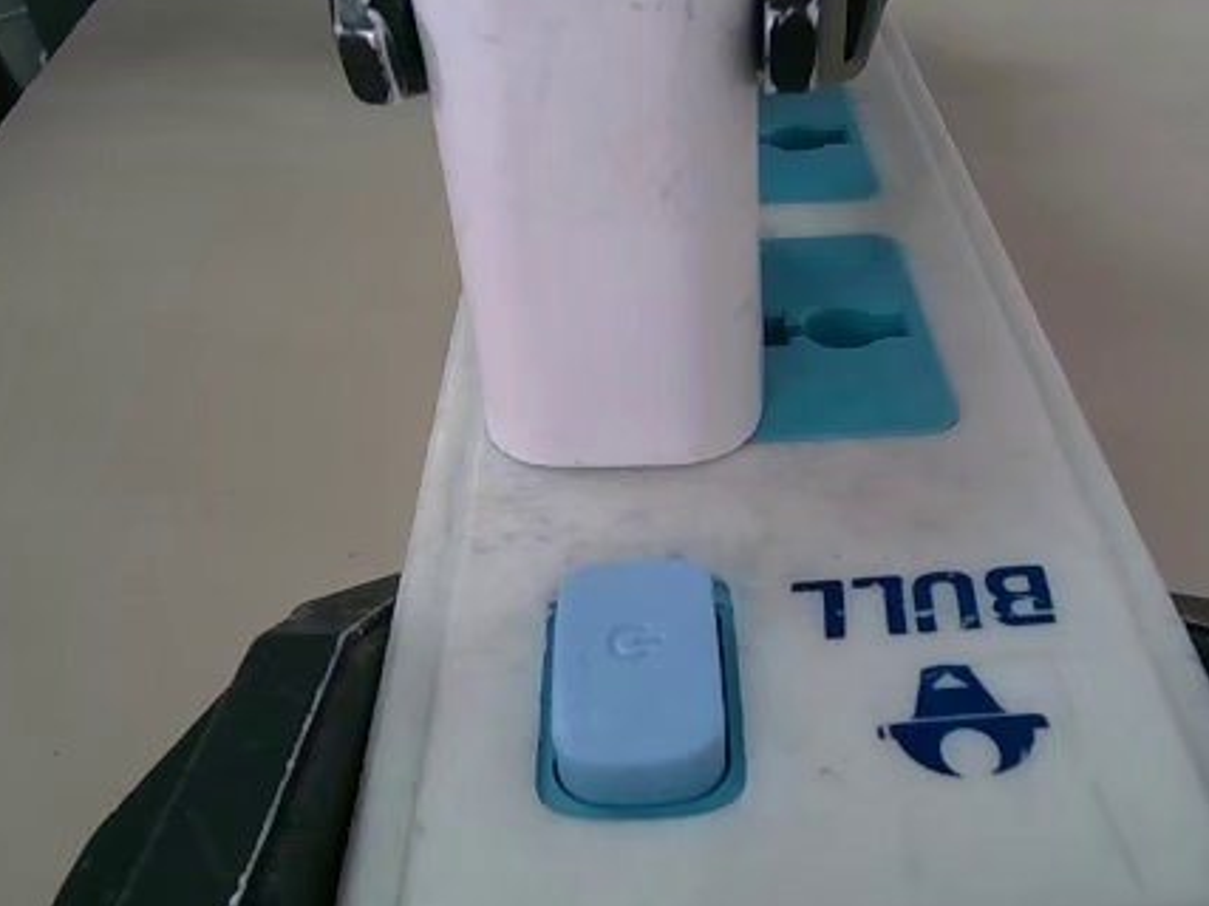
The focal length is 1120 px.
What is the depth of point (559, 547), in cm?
8.5
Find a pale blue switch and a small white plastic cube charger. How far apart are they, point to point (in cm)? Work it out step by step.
Pale blue switch: pixel (624, 683), depth ≈ 7.1 cm
Small white plastic cube charger: pixel (584, 145), depth ≈ 7.5 cm
Difference across the image ≈ 3.6 cm
Depth difference = 7.5 − 7.1 = 0.4 cm
Total distance = √(difference across the image² + depth difference²) = √(3.6² + 0.4²) = 3.6 cm
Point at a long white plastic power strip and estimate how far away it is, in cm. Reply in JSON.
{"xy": [913, 539], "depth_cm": 8.5}
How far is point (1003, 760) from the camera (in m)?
0.071
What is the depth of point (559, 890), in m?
0.064
